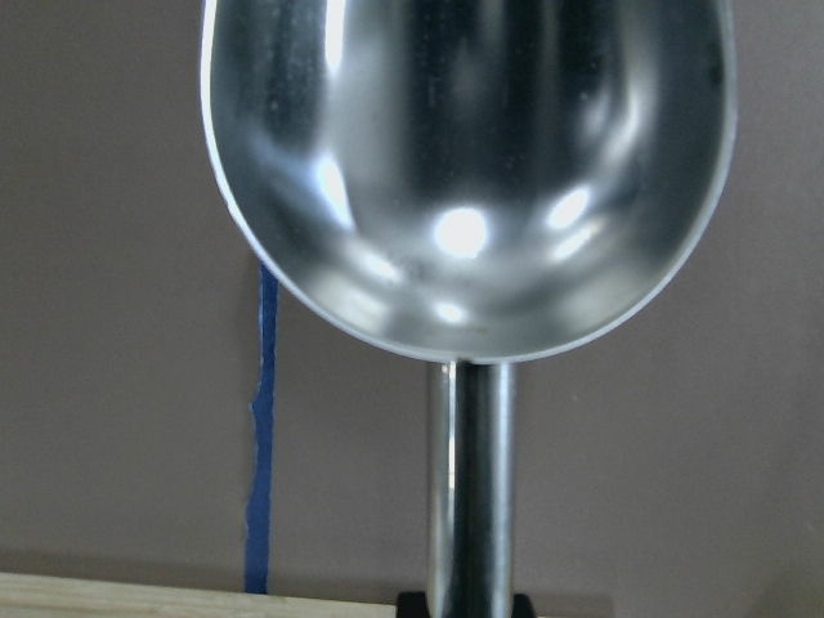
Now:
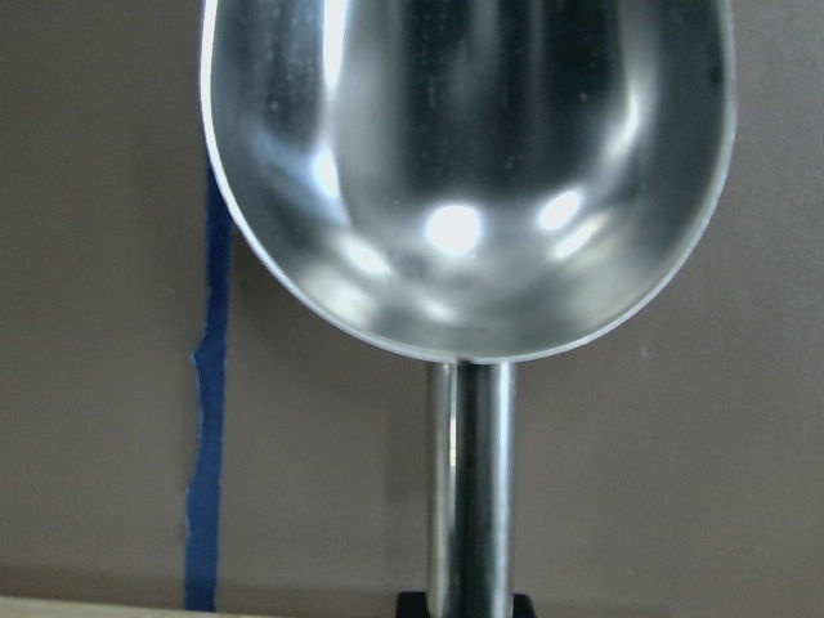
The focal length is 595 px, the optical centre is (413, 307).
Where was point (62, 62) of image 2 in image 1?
[162, 208]
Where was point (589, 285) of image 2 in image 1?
moved
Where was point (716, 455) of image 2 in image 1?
[636, 474]
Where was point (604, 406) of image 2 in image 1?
[549, 438]
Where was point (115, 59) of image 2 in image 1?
[198, 206]
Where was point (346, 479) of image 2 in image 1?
[361, 494]
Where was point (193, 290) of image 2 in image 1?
[251, 359]
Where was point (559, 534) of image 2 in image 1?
[520, 535]
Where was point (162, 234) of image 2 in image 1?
[229, 322]
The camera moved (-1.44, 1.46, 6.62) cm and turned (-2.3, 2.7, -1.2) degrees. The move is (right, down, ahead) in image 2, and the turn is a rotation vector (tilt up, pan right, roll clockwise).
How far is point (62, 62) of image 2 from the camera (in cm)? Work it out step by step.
In image 1: (162, 208)
Lens distortion: small
Without the rotation = (162, 208) rotated by (2.3, -2.7, 1.2) degrees = (129, 175)
Shift in y = 175 - 62 = 113 px
Pixels from centre = 175 - 307 = -132 px
Depth = (focal length × move down - pixels from centre × move ahead) / shift = (595 × 1.46 - (-132) × 6.62) / 113 = (868.7 - (-873.84)) / 113 = 1742.54 / 113 = 15.4 cm
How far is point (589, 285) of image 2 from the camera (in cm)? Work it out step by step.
In image 1: it moved, so can't triangulate
Estimated depth ≈ 12.7 cm
